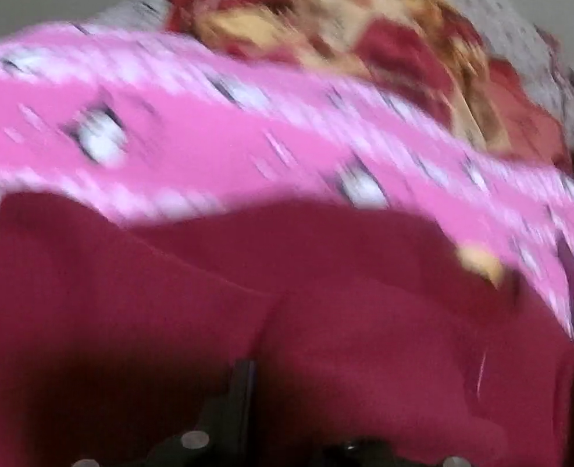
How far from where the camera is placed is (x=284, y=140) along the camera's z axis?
25.0 centimetres

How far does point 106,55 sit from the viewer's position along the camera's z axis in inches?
9.69

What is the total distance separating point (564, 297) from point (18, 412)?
0.46 m

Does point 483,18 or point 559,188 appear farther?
point 483,18

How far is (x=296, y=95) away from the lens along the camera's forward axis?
31.5cm

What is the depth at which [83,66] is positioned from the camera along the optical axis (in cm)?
22.7

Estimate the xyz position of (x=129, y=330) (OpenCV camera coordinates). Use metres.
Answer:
(-0.061, 0.036, 0.125)

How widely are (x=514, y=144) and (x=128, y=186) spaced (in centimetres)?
87.6

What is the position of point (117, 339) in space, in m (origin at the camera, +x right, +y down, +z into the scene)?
(-0.066, 0.040, 0.122)

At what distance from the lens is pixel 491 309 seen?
24.5 centimetres

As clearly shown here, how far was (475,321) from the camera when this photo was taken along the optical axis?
23.3 cm

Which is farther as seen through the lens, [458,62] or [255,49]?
[458,62]

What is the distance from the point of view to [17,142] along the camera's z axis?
0.662 feet

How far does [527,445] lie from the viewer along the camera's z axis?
192 mm

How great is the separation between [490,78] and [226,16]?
2.351 feet

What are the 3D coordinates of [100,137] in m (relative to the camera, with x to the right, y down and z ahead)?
(-0.127, -0.069, 0.216)

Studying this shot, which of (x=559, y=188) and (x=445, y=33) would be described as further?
(x=445, y=33)

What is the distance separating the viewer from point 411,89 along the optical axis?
2.145 ft

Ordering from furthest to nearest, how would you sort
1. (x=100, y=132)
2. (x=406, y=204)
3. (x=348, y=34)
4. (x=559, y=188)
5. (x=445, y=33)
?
(x=445, y=33), (x=348, y=34), (x=559, y=188), (x=406, y=204), (x=100, y=132)

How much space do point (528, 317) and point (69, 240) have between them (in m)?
0.33

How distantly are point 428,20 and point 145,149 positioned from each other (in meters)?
0.74

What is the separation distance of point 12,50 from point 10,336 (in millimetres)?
271

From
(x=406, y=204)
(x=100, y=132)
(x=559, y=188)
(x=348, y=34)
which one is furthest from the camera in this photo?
(x=348, y=34)
